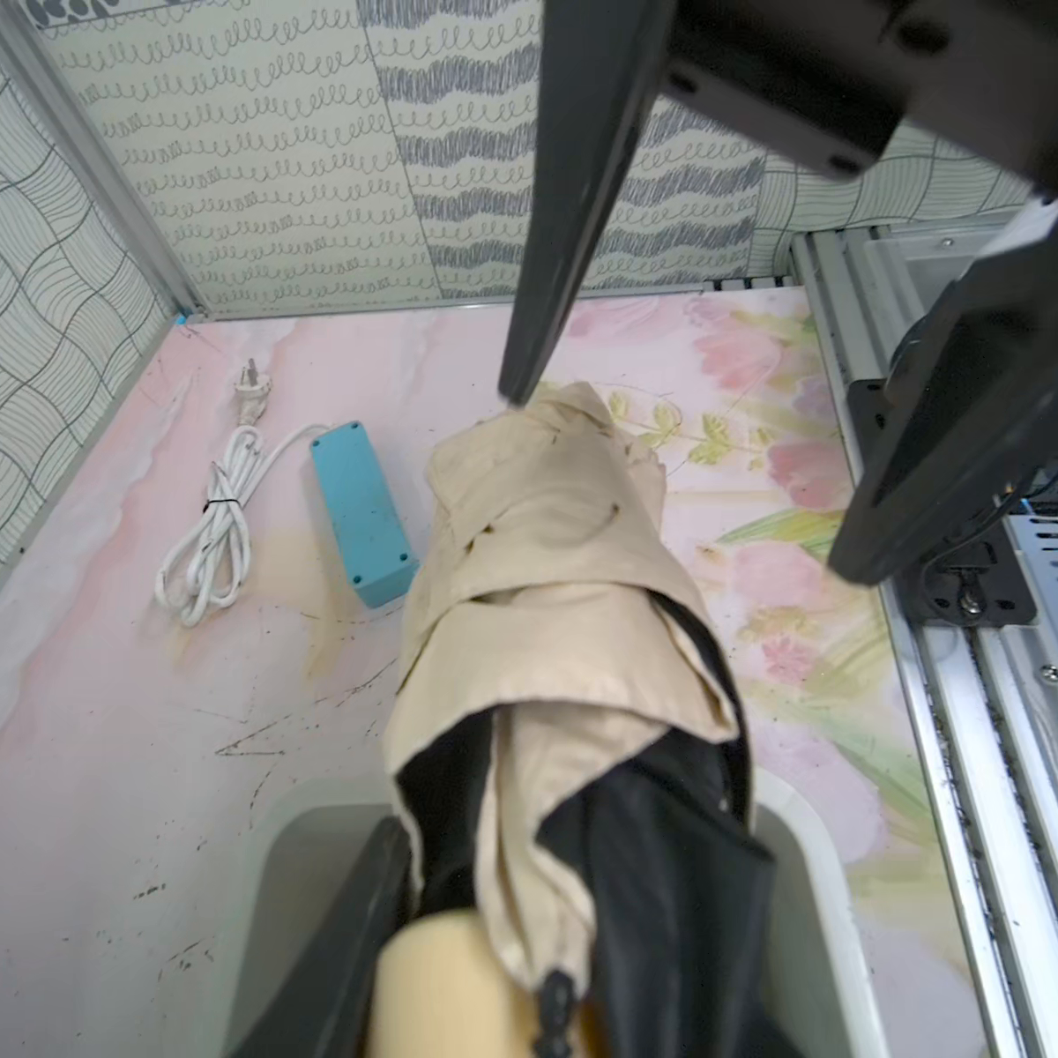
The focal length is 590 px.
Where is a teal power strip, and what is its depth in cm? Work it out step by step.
Pixel: (380, 563)
Opposite edges: (332, 526), (392, 503)
Span in pixels = √((392 − 332)² + (526 − 503)²) = 64 px
True span ≈ 4.9 cm
Depth = focal length × true span ÷ span in pixels = 590 × 4.9 ÷ 64 = 45.2 cm
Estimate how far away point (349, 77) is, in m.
0.55
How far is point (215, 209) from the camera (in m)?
0.68
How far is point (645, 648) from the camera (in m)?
0.08
